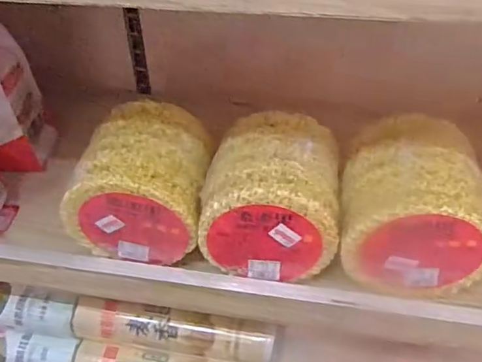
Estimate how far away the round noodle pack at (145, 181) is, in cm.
46.9
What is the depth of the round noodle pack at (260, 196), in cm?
44.7
